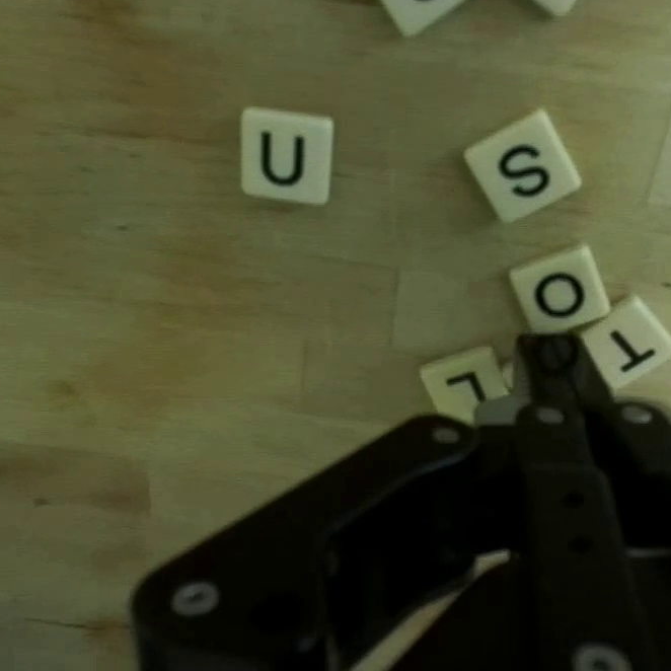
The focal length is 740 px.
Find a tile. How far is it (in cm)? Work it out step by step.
Location: (520, 160)
Edges: (482, 190), (564, 147)
Size in the image = sqrt((564 - 482)^2 + (190 - 147)^2) = 93 px
True size: about 1.9 cm
Depth = focal length * true size / size in the image = 740 * 1.9 / 93 = 15.1 cm
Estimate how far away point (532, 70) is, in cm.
14.9
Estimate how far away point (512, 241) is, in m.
0.168
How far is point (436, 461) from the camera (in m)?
0.113
